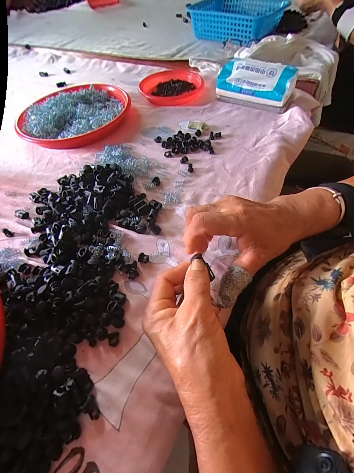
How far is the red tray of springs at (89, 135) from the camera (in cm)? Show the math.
Opposite edges: (16, 133), (131, 101)
Actual span ≈ 27.6 cm
Span in the image = sqrt((131 - 16)^2 + (133 - 101)^2) = 119 px
Focal length ≈ 210 px
Distance from the camera = focal length * actual span / span in the image = 210 * 27.6 / 119 = 48.7 cm
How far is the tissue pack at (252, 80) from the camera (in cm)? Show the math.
Opposite edges: (217, 75), (294, 88)
Actual span ≈ 17.4 cm
Span in the image = sqrt((294 - 217)^2 + (88 - 75)^2) = 78 px
Distance from the camera = focal length * actual span / span in the image = 210 * 17.4 / 78 = 46.8 cm
